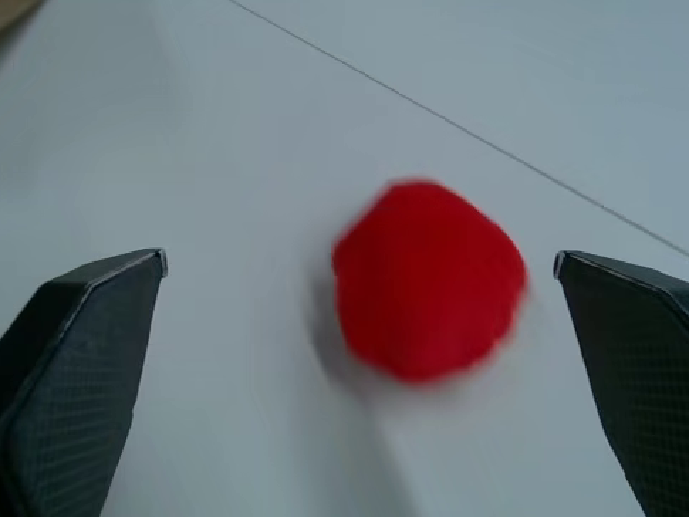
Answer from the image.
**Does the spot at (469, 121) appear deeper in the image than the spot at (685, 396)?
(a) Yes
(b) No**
a

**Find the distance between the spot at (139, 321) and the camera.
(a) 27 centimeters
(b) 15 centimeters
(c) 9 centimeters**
c

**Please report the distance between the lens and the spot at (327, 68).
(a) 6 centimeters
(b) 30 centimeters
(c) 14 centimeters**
b

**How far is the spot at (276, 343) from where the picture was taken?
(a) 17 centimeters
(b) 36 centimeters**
a

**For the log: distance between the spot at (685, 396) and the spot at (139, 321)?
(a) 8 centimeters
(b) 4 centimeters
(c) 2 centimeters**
a

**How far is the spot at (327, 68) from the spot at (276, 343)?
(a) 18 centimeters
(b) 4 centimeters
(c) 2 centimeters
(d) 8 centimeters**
a

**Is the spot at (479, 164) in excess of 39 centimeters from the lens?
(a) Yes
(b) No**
b

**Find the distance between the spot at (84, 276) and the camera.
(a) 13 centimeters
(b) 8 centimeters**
b

